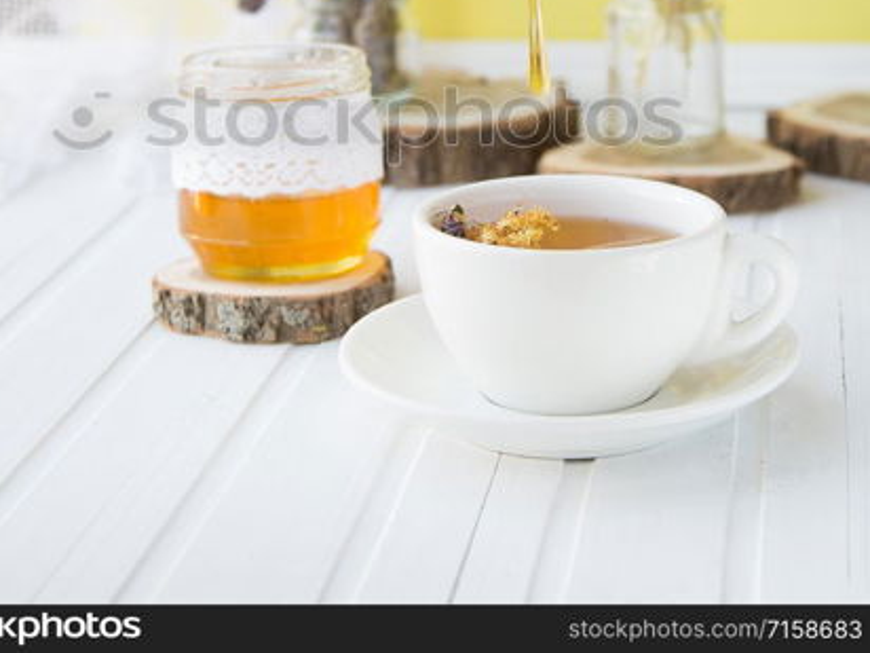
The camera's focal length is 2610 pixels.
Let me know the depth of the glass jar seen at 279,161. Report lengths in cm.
96.6 centimetres or so.
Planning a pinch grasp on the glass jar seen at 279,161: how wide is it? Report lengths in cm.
7.8 centimetres wide.
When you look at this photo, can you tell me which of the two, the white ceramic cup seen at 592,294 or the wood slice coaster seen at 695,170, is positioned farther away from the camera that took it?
The wood slice coaster is the farther one.
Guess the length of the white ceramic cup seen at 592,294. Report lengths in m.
Around 0.117 metres long.
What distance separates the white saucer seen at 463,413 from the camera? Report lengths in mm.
824 millimetres or so.
